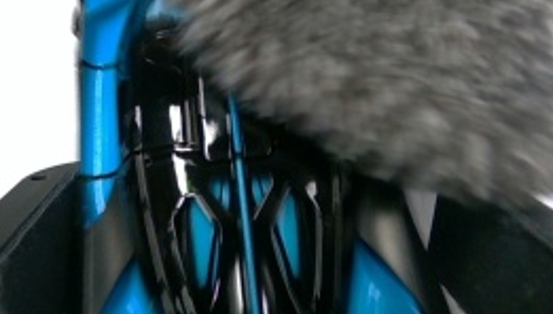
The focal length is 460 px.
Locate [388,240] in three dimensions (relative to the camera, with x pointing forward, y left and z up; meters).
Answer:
(0.076, -0.017, -0.013)

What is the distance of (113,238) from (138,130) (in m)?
0.022

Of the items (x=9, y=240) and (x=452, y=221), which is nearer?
(x=9, y=240)

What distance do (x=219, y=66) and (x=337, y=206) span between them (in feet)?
0.109

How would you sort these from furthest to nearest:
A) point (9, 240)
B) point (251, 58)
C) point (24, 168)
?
point (24, 168), point (251, 58), point (9, 240)

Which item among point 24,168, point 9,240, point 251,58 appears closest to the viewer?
point 9,240

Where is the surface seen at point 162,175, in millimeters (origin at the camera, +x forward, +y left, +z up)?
(83, 21, -3)

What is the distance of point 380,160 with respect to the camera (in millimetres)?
75

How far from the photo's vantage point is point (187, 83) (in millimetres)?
87

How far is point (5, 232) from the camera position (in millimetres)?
61

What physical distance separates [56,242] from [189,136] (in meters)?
0.030

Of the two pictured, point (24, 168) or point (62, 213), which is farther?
point (24, 168)

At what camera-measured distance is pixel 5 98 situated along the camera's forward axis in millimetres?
117

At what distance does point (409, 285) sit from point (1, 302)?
5.9 centimetres

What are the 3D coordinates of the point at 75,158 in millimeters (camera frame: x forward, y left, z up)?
(110, 51, 0)

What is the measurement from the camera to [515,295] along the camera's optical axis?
0.240 feet

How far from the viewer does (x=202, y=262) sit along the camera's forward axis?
0.082m

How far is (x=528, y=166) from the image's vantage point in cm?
7.1

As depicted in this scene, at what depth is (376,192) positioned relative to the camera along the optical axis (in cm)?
8.0

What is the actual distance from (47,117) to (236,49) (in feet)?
0.212

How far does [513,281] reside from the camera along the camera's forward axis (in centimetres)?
7.3

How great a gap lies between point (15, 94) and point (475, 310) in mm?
119

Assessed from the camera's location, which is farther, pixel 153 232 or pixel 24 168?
pixel 24 168
